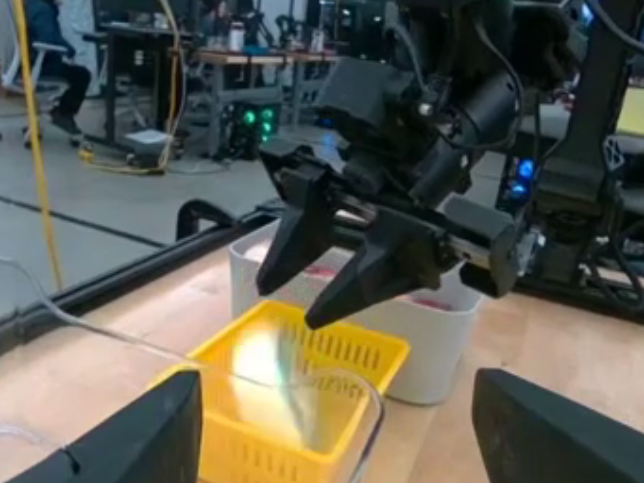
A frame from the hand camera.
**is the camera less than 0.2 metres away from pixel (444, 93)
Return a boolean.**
false

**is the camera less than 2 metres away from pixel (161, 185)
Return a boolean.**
false

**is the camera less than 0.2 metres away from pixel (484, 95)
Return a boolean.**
false

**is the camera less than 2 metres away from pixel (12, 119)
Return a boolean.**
false

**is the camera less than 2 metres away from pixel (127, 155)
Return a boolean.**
false

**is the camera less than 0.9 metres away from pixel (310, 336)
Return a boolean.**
true

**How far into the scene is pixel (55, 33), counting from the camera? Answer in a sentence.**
The distance from the camera to pixel (55, 33) is 4.54 metres.

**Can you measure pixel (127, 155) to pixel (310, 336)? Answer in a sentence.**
The real-world distance between pixel (127, 155) and pixel (310, 336) is approximately 4.37 metres.

